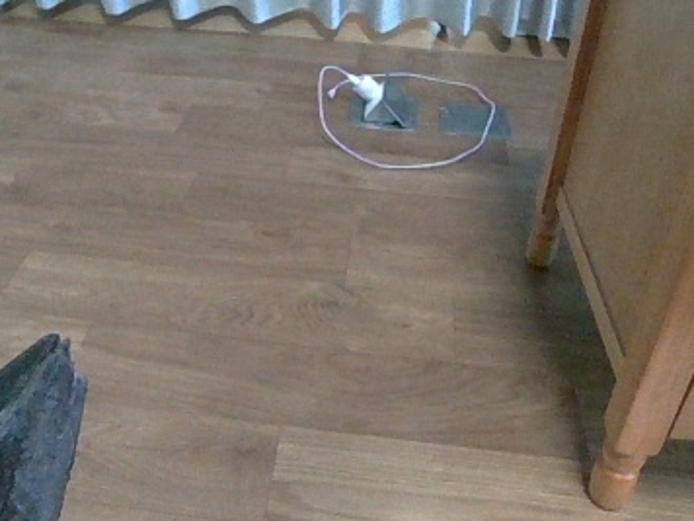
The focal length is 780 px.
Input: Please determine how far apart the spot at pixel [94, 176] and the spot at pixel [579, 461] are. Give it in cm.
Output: 75.5
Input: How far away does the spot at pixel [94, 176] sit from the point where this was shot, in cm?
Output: 111.9
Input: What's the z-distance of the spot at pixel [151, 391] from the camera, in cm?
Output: 82.5
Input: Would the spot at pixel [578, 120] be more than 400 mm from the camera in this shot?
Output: yes
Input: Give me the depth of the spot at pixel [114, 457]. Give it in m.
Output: 0.752
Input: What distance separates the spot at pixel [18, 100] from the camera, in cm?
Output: 127.9
